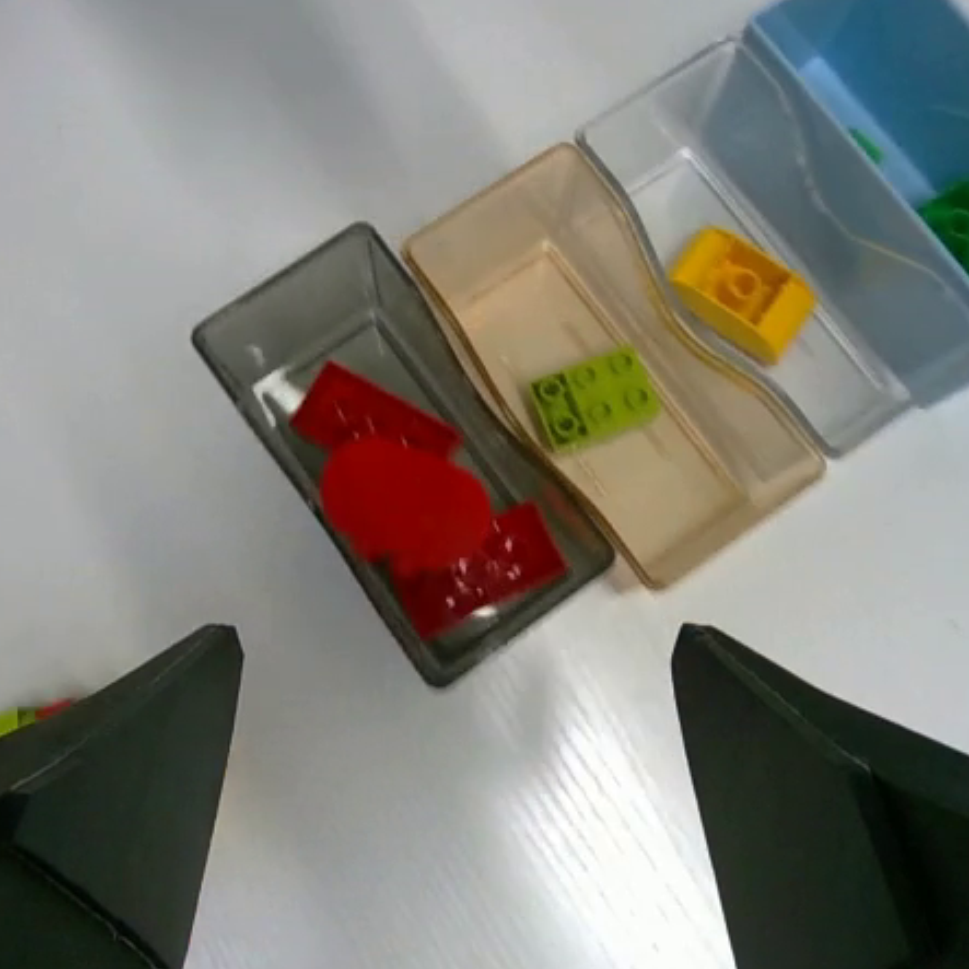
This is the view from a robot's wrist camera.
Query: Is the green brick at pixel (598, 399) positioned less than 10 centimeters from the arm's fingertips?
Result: no
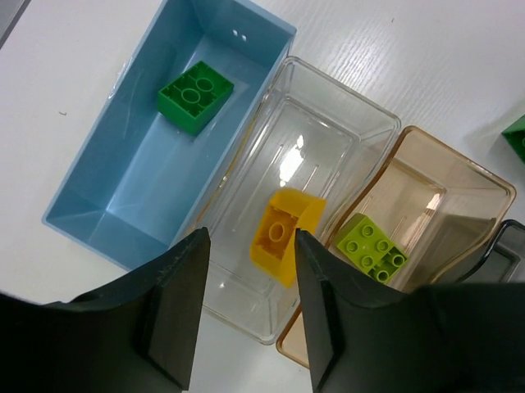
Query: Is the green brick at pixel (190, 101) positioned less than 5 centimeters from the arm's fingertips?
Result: no
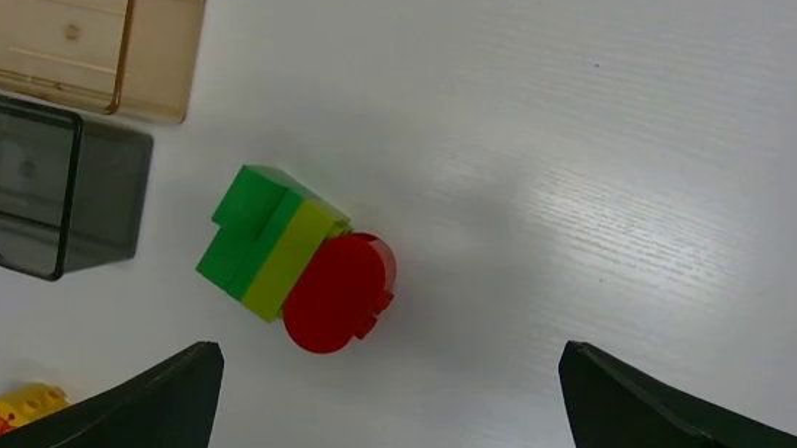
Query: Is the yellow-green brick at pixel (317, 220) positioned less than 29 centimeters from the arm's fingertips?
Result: yes
